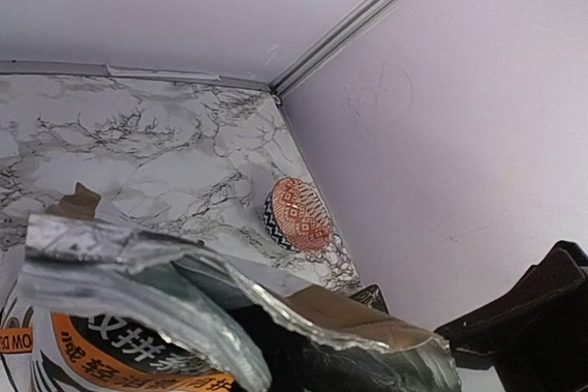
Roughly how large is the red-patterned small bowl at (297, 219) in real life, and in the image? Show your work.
Physical size ≈ 11.6 cm
Opposite edges: (277, 183), (314, 252)
Size in pixels = √((314 − 277)² + (252 − 183)²) = 78 px
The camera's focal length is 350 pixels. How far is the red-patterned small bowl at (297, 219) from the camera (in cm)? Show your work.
Distance = focal length × physical size ÷ size in pixels = 350 × 11.6 ÷ 78 = 52.1 cm
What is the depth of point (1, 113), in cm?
32.2
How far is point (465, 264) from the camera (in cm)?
54.6
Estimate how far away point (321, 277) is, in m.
0.552
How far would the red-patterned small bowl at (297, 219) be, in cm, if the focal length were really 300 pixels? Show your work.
Distance = focal length × physical size ÷ size in pixels = 300 × 11.6 ÷ 78 = 44.6 cm
